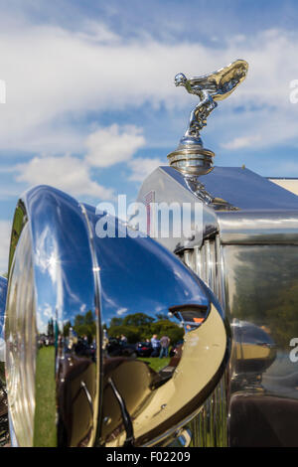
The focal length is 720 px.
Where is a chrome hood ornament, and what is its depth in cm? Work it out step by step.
Pixel: (201, 112)
Edge pixels: (183, 171), (237, 60)
Size in pixels = sqrt((237 - 183)^2 + (171 - 60)^2) = 123 px
True size ≈ 15.5 cm
Distance = focal length * true size / size in pixels = 720 * 15.5 / 123 = 90.7 cm
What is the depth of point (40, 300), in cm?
48.7
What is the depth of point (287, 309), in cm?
65.8
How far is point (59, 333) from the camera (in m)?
0.481
